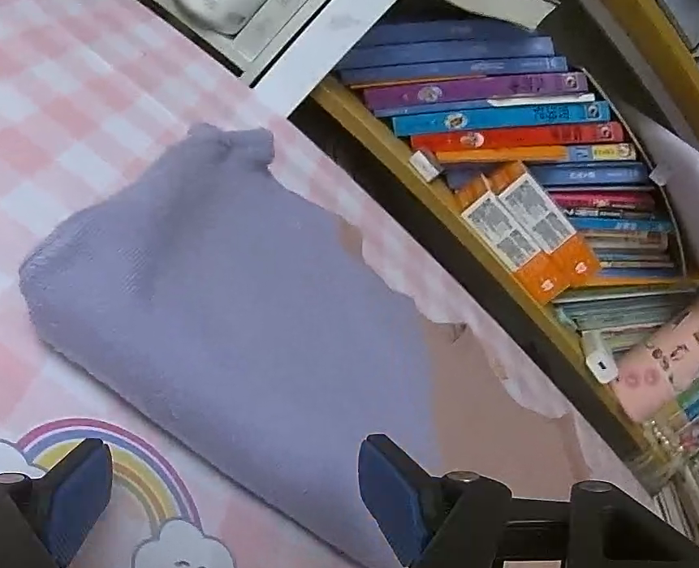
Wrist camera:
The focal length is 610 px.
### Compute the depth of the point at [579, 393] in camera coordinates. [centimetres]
Approximately 71.8 cm.

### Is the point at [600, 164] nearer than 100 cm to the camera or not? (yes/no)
Yes.

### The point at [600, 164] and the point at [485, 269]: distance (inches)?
Approximately 7.1 in.

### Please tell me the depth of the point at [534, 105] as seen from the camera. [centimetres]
Approximately 60.3 cm.

